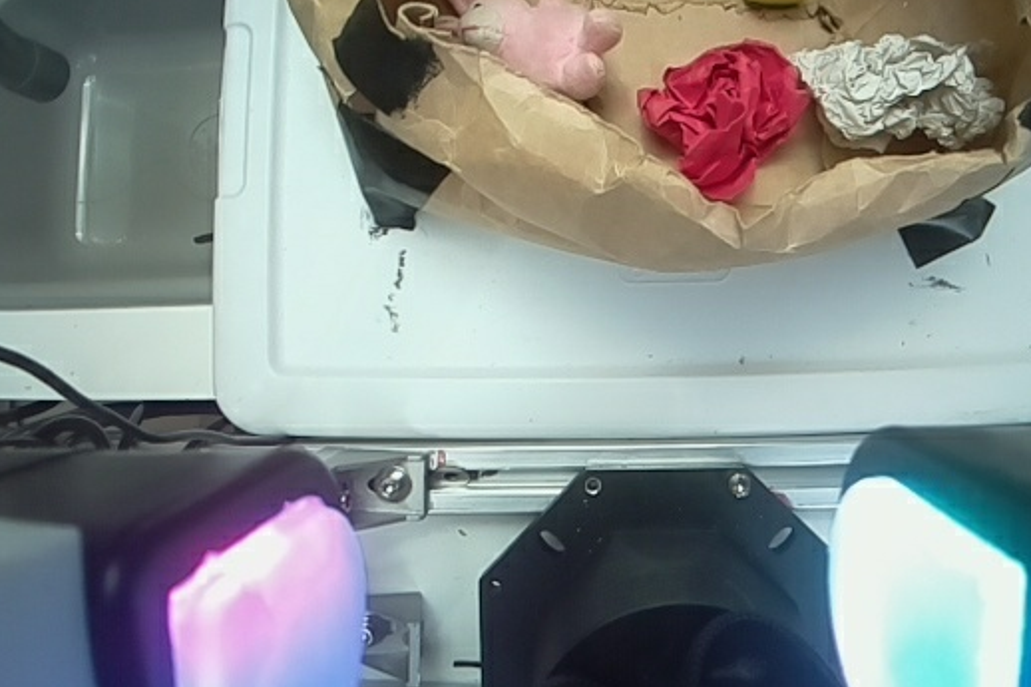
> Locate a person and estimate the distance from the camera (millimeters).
Not in view.
> I'm about to grab the red paper. How wide is it? Give it in millimeters. No need to be exact.
57 millimeters.
> Give the pixel coordinates of the grey sink.
<88, 152>
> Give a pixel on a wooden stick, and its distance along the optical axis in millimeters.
Can't see any wooden stick.
